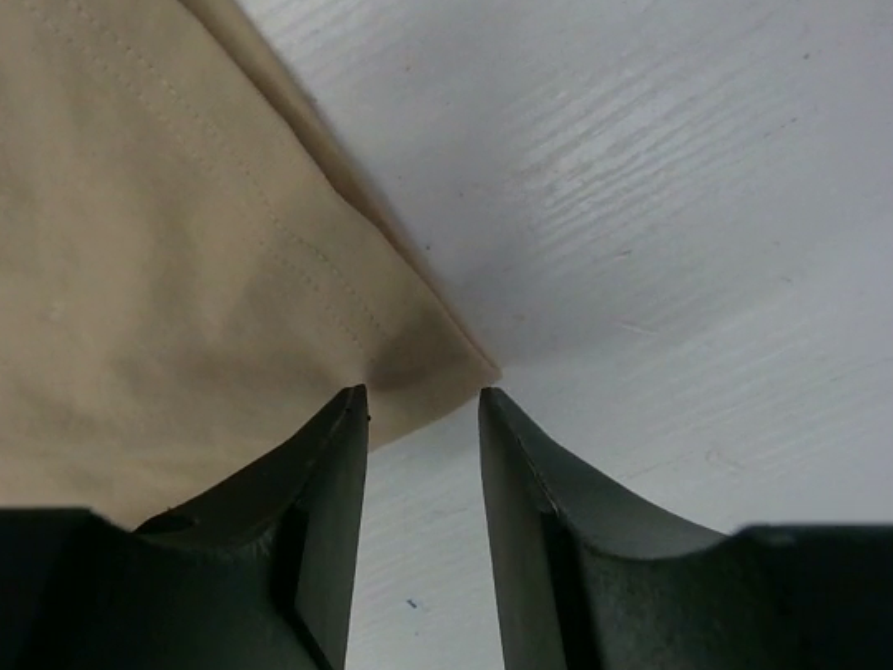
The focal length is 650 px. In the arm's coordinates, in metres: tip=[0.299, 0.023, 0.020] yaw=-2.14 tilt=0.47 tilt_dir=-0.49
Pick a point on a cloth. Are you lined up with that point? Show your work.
Cloth: at (144, 265)
Spot straight below the gripper: (425, 375)
Gap right in the picture ~ -0.060 m
Gap up in the picture ~ 0.031 m
Picture right, in the arm's axes = (cos(yaw), sin(yaw)) = (cos(-2.14), sin(-2.14)) = (-0.539, -0.842)
Picture up, in the arm's axes = (-sin(yaw), cos(yaw)) = (0.842, -0.539)
Move = gap right * picture right + gap up * picture up = -0.060 * (-0.539, -0.842) + 0.031 * (0.842, -0.539) = (0.058, 0.034) m
New position = tip + move = (0.299, 0.023) + (0.058, 0.034) = (0.357, 0.057) m
Length of the move = sqrt(0.058**2 + 0.034**2) = 0.067 m
Lined up (within 0.02 m)? 0.067 >= 0.02, so no
